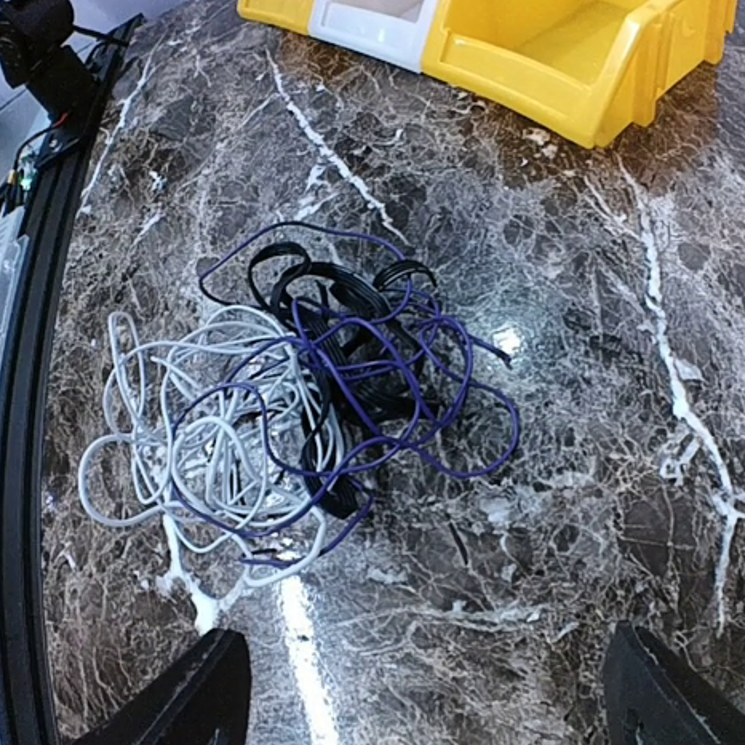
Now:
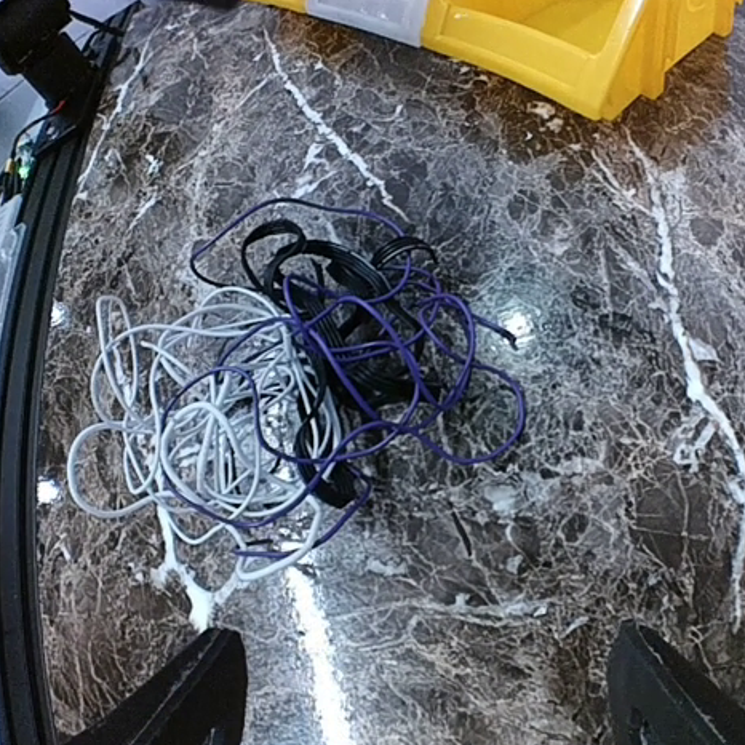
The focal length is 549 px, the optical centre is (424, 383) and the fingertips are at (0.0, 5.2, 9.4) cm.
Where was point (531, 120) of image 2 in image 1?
[526, 146]
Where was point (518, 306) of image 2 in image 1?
[513, 327]
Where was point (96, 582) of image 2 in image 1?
[101, 590]
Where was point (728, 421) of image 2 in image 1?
[711, 437]
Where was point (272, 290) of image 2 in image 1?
[278, 309]
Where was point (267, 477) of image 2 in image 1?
[273, 488]
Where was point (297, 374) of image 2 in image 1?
[302, 390]
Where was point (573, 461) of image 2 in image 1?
[564, 475]
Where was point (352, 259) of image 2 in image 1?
[355, 281]
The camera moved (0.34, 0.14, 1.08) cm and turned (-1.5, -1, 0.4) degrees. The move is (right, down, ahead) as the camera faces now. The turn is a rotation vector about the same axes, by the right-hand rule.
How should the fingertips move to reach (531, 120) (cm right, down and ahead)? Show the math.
In image 1: (526, 146)
Lens distortion: too large to triangulate
Estimated depth ~ 26.1 cm
Right of the camera ~ 5.6 cm
Down from the camera ~ -13.7 cm
From the fingertips = (right, down, depth) - fingertips = (5.6, -13.7, 26.1) - (0.0, 5.2, 9.4) = (5.6, -18.9, 16.7) cm
Is that point where the fingertips would close? no
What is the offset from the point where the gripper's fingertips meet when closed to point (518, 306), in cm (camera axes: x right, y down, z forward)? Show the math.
In image 1: (513, 327)
Lens distortion: small
Without the rotation = (513, 327) rotated by (1.5, 1, -0.4) degrees = (523, 312)
Parallax in y = 312 - 306 = 6 px, too small to triangulate
Estimated depth ~ 22.1 cm
Right of the camera ~ 3.9 cm
Down from the camera ~ -3.2 cm
From the fingertips = (right, down, depth) - fingertips = (3.9, -3.2, 22.1) - (0.0, 5.2, 9.4) = (3.9, -8.4, 12.7) cm
Is that point where the fingertips would close? no
